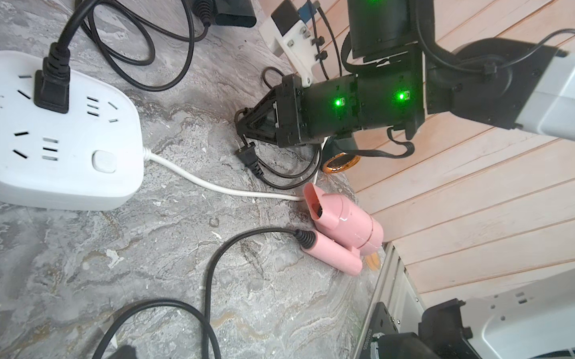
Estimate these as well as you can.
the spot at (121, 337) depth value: 17.3 cm.
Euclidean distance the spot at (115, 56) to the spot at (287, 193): 25.8 cm.
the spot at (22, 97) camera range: 16.5 cm.
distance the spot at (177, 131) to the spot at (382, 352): 39.9 cm.
